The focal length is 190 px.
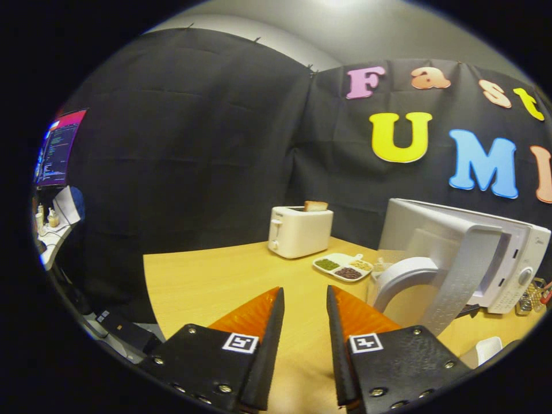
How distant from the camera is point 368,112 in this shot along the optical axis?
76.5cm

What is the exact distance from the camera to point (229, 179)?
87.5cm

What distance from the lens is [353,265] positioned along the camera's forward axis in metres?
0.454

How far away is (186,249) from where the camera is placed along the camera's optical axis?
80.1 cm

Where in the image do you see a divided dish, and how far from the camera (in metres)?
(342, 267), 0.446 metres

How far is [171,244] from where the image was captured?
760 mm

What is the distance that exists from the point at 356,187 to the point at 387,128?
1.203 feet

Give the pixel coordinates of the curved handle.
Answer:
(404, 273)

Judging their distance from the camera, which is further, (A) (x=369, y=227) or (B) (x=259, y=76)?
(B) (x=259, y=76)

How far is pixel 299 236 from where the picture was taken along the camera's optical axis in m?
0.526

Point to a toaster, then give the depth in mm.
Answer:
(299,231), 524 mm

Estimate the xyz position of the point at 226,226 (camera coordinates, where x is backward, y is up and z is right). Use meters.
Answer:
(-0.898, -0.108, -0.246)

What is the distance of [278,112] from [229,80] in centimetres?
36.1

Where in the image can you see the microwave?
(502, 259)

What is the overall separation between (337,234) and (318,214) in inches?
14.04

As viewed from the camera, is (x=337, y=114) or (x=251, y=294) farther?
(x=337, y=114)

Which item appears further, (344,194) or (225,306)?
(344,194)

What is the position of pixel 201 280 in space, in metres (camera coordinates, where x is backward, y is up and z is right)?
(-0.365, -0.181, -0.172)

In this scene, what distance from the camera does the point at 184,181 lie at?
76.3 centimetres

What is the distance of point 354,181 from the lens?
808 mm

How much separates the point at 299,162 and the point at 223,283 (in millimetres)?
842
